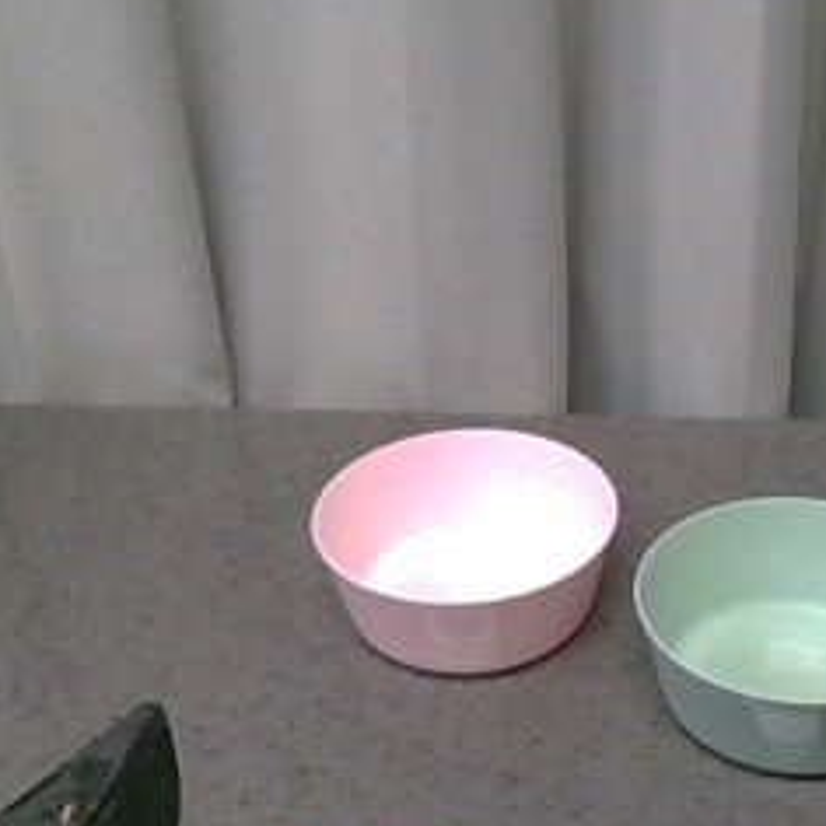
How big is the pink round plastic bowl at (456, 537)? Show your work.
Real size: about 11.3 cm
Opposite edges: (316, 551), (603, 551)
Size in the image = 603 - 316 = 287 px
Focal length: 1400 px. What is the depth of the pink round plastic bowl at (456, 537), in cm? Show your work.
Depth = focal length * real size / size in the image = 1400 * 11.3 / 287 = 55.1 cm
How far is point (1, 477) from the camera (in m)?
0.659
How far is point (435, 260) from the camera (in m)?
0.664
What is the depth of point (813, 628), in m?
0.547
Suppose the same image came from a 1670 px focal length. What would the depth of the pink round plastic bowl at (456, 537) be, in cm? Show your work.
Depth = focal length * real size / size in the image = 1670 * 11.3 / 287 = 65.8 cm
